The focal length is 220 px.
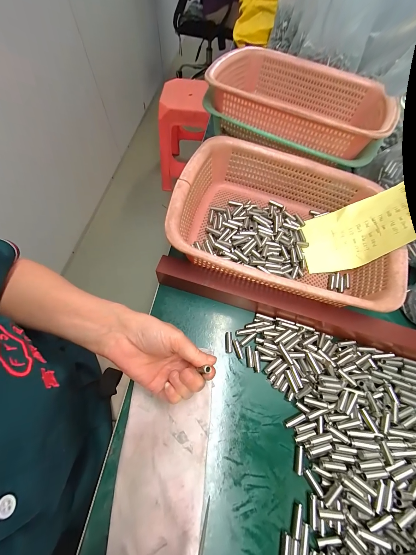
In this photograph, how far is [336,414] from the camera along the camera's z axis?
0.246m

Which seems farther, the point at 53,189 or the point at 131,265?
the point at 131,265

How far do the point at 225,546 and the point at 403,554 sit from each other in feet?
0.501

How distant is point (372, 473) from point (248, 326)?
7.17 inches

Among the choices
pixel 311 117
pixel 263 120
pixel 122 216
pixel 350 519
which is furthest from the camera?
pixel 122 216

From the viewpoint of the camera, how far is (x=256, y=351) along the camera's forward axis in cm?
27.4

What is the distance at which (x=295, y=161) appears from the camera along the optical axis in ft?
1.098

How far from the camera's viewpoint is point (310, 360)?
0.857 ft

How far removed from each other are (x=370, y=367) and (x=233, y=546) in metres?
0.236

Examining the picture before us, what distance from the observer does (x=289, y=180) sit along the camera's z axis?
35.9 centimetres

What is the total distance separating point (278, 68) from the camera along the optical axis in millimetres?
441

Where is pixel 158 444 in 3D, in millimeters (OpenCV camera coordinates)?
(-51, 170, 226)

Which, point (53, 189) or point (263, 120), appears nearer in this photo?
point (263, 120)

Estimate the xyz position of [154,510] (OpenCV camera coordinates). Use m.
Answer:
(-0.049, 0.216, 0.205)

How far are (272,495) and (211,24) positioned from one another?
90.80 inches

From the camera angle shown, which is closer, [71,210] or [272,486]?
[272,486]

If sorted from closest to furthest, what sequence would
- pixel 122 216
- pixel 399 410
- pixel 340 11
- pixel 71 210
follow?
pixel 399 410
pixel 340 11
pixel 71 210
pixel 122 216

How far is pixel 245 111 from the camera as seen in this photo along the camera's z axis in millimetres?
350

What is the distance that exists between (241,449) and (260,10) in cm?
128.4

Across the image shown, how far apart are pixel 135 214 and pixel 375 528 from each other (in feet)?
5.436

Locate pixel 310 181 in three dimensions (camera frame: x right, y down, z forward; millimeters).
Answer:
(164, -152, 352)

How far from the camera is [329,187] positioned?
0.351 metres

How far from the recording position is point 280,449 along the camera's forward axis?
0.781ft
